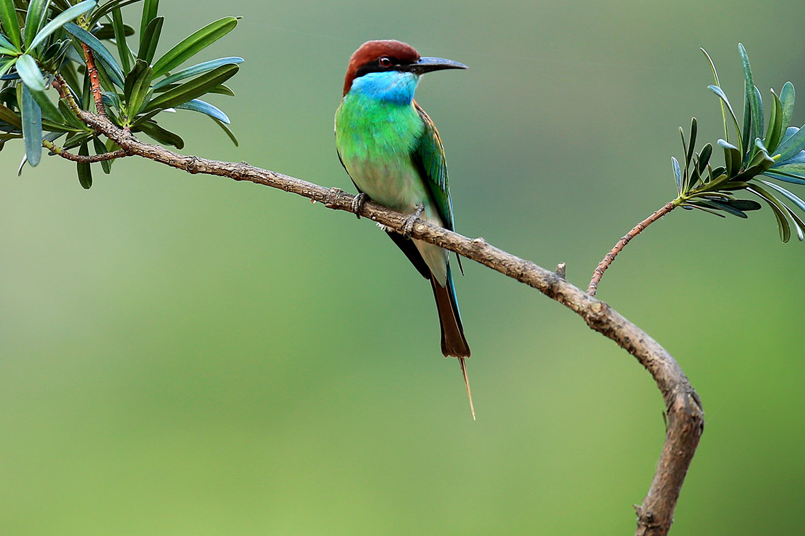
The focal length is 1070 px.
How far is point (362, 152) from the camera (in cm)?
81.5
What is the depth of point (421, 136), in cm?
82.0
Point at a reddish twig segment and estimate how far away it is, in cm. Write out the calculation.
Pixel: (622, 245)
Endpoints: (586, 292), (673, 201)
Apparent size = sqrt((673 - 586)**2 + (292 - 201)**2) = 126 px
True size ~ 7.1 cm
Depth = focal length * true size / apparent size = 1070 * 7.1 / 126 = 60.3 cm
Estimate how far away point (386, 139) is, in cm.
80.8
